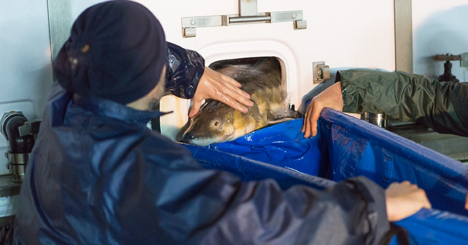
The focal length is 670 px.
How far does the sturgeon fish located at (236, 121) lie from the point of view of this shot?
Roughly 199.5 cm
